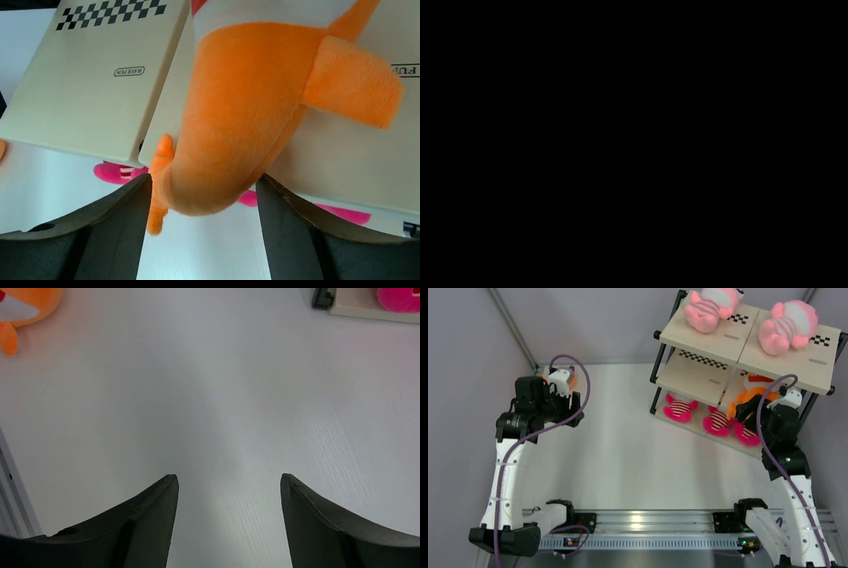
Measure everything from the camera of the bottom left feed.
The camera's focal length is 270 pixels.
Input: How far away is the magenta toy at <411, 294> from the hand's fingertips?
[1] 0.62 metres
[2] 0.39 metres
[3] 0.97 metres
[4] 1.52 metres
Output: 2
